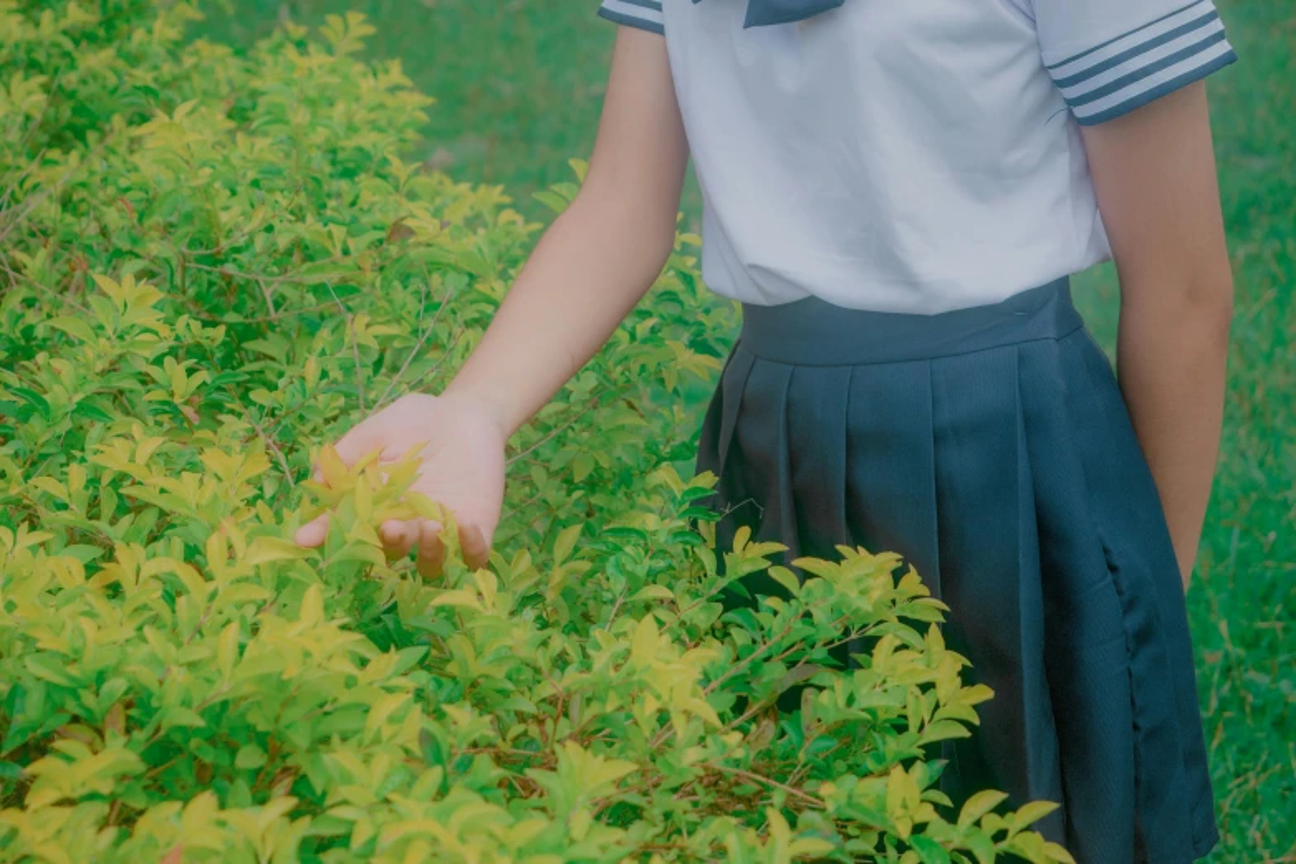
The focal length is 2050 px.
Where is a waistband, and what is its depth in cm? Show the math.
Location: (904, 330)
Edge pixels: (739, 340), (1080, 316)
Apparent size = sqrt((1080 - 739)^2 + (340 - 316)^2) = 342 px
Actual size: about 26.0 cm
Depth = focal length * actual size / apparent size = 2050 * 26.0 / 342 = 155.8 cm
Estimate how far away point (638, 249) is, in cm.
164.3
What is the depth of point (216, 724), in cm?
123.3
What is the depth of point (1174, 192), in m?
1.496
